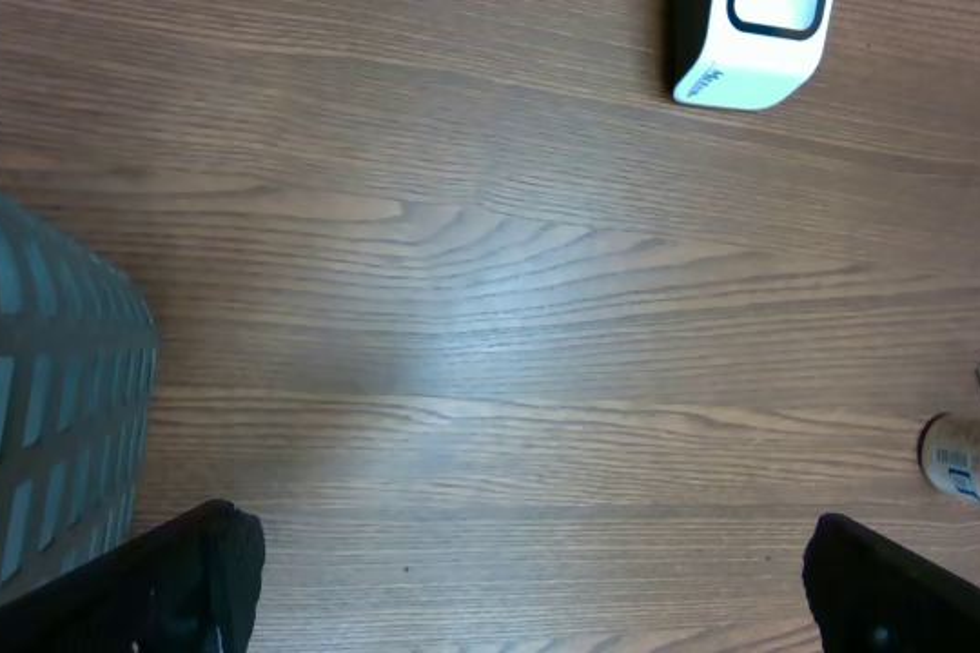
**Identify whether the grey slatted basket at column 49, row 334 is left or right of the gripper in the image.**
Left.

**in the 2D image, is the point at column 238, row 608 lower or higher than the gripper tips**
Lower.

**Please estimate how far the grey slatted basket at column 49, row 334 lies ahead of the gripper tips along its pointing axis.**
Approximately 3.3 in.

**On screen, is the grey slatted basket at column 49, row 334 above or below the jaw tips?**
Above.

